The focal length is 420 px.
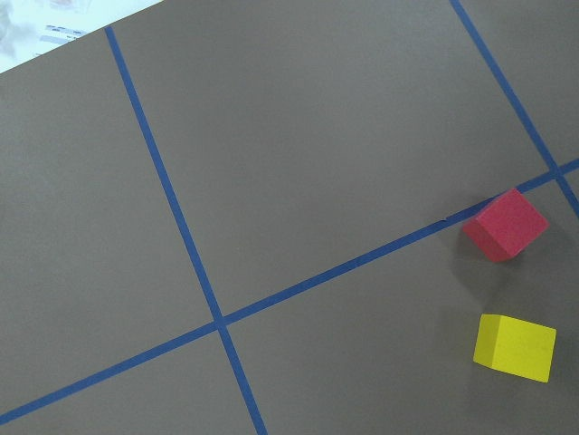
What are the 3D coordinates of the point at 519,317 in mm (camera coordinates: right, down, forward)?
(238, 102, 434)

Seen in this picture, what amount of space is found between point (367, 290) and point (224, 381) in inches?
7.10

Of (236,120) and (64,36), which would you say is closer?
(236,120)

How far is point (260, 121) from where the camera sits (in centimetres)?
49.5

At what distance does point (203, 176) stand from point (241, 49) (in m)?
0.165

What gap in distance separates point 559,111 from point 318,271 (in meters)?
0.324

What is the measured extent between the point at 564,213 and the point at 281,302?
0.318 metres

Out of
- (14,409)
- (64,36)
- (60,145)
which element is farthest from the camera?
(64,36)

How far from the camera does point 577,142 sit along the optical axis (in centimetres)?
46.2

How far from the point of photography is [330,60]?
0.502m

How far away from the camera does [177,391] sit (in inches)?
17.60

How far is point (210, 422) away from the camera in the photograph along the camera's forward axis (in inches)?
17.29

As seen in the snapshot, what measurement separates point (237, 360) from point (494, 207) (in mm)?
305

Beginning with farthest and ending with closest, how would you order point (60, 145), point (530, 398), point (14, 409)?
point (60, 145), point (14, 409), point (530, 398)

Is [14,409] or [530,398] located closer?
[530,398]

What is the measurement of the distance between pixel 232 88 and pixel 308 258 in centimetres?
22.4

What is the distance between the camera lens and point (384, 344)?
0.440 metres

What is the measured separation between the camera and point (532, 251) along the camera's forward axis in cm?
44.5

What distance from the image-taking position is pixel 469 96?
0.481 m

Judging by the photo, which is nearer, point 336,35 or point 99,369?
point 99,369

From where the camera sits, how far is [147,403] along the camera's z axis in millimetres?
447

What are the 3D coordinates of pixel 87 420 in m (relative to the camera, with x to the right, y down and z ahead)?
(-0.217, 0.216, 0.448)

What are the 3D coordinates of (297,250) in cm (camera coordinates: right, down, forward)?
(0.8, 3.5, 46.5)
